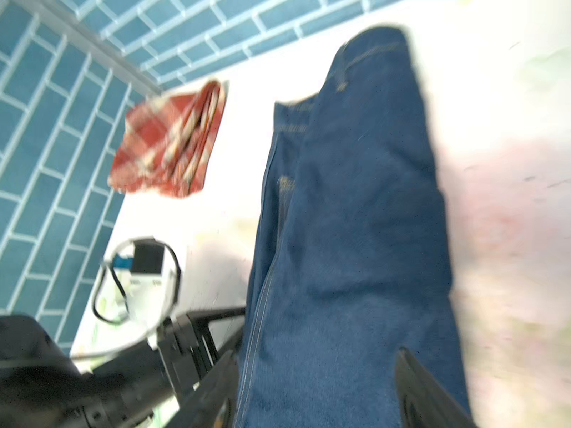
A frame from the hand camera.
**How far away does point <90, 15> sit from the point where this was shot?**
About 54.0 cm.

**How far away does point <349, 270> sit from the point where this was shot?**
About 21.8 cm.

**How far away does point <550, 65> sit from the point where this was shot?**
About 21.0 cm.

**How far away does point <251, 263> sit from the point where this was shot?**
About 33.3 cm.

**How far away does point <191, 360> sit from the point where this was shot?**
About 20.9 cm.

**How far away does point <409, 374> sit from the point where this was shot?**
About 7.3 cm.

